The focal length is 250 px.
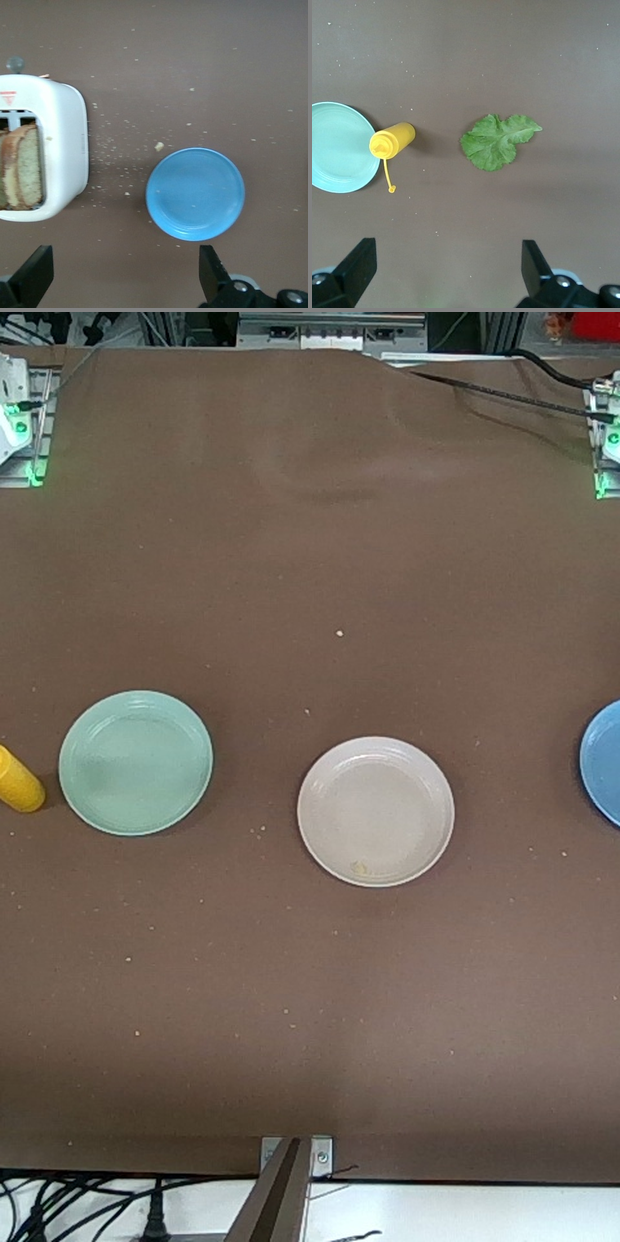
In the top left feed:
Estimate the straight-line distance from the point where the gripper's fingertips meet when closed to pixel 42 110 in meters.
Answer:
0.262

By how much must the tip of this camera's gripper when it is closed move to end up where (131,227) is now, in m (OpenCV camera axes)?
(-0.032, 0.097, 0.379)

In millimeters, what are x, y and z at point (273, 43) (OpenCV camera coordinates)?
(232, -215, 493)

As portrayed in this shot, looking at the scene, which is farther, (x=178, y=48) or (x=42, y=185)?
(x=178, y=48)

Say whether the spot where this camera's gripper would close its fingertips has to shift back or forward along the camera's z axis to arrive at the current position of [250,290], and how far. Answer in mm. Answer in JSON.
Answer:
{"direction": "back", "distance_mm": 61}

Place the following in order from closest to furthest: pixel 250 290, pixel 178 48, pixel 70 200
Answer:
pixel 250 290, pixel 70 200, pixel 178 48

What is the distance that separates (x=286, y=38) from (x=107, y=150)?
0.417 metres

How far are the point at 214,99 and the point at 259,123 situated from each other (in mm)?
105

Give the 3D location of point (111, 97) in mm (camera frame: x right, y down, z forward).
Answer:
(-85, -113, 501)

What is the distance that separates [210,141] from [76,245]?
37.2 centimetres

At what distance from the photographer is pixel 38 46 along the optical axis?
482 mm

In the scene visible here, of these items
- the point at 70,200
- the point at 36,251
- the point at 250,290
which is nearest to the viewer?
the point at 250,290

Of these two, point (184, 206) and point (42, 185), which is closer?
point (42, 185)

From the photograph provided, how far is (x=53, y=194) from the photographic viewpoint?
36.4 centimetres

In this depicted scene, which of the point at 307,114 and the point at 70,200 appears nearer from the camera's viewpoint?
the point at 70,200

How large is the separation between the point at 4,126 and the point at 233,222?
0.478 metres

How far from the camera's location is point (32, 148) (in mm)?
334

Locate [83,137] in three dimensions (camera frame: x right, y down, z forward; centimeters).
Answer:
(-13.5, -3.3, 47.3)

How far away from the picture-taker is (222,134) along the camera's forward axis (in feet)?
1.695

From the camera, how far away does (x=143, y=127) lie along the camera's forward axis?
20.12 inches

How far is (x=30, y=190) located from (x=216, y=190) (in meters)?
0.359

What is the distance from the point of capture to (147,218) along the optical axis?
0.539 metres

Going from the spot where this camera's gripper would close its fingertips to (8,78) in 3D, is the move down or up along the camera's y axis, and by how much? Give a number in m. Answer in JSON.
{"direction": "up", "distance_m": 0.170}

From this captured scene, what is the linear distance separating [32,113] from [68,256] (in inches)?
13.95

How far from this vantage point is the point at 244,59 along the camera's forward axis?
0.496m

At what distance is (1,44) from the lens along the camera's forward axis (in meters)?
0.480

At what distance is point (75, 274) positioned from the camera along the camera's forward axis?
556mm
